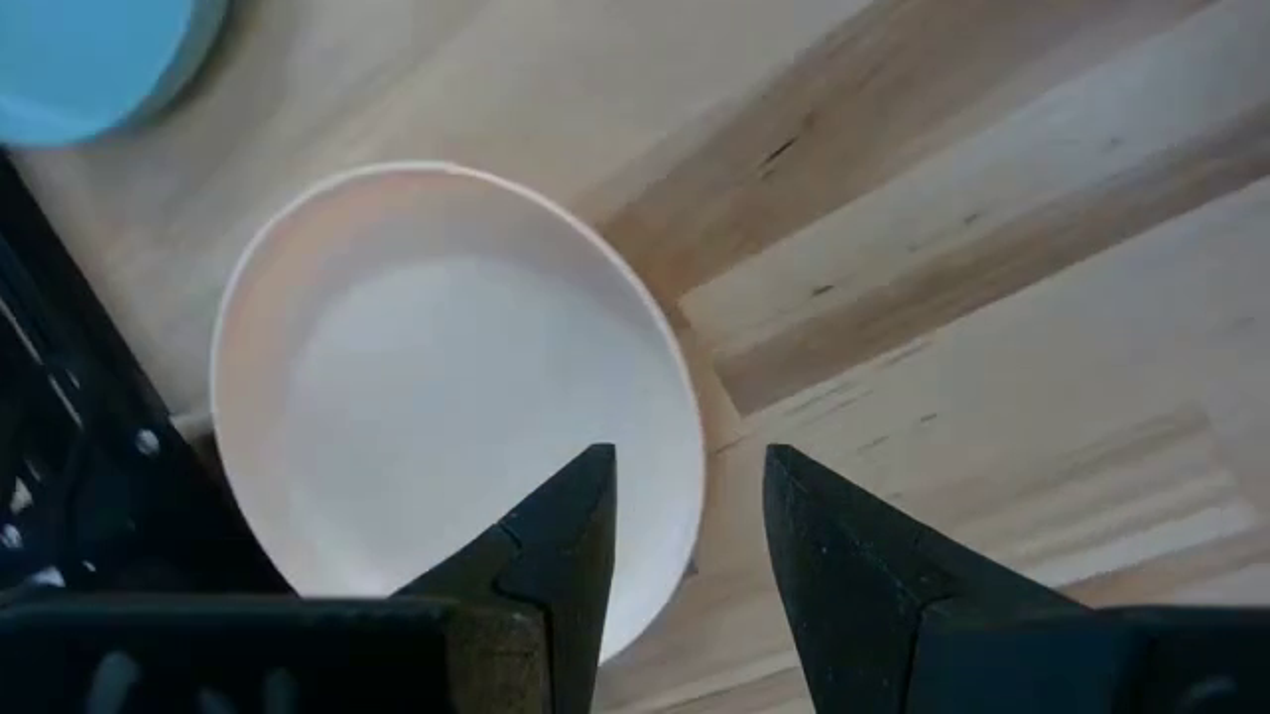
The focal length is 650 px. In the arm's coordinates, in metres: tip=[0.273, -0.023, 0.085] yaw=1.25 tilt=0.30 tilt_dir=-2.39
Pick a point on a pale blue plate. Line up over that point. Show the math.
Pale blue plate: pixel (100, 56)
Spot straight below the gripper: (755, 359)
Error right in the image ≈ -0.243 m
Error up in the image ≈ 0.106 m
Image right, in the arm's axes = (cos(yaw), sin(yaw)) = (cos(1.25), sin(1.25)) = (0.315, 0.949)
Image up, in the arm's axes = (-sin(yaw), cos(yaw)) = (-0.949, 0.315)
Move = error right * image right + error up * image up = -0.243 * (0.315, 0.949) + 0.106 * (-0.949, 0.315) = (-0.177, -0.197) m
Target = tip + move = (0.273, -0.023) + (-0.177, -0.197) = (0.096, -0.220) m
Distance to move = sqrt((-0.177)^2 + (-0.197)^2) = 0.265 m
Lined up to begin with (within 0.02 m)? 0.265 >= 0.02, so no
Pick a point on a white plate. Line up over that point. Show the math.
White plate: pixel (447, 348)
Spot straight below the gripper: (755, 359)
Error right in the image ≈ -0.109 m
Error up in the image ≈ -0.001 m
Image right, in the arm's axes = (cos(yaw), sin(yaw)) = (cos(1.25), sin(1.25)) = (0.315, 0.949)
Image up, in the arm's axes = (-sin(yaw), cos(yaw)) = (-0.949, 0.315)
Move = error right * image right + error up * image up = -0.109 * (0.315, 0.949) + (-0.001) * (-0.949, 0.315) = (-0.033, -0.104) m
Target = tip + move = (0.273, -0.023) + (-0.033, -0.104) = (0.240, -0.127) m
Distance to move = sqrt((-0.033)^2 + (-0.104)^2) = 0.109 m
Lined up to begin with (within 0.02 m)? 0.109 >= 0.02, so no
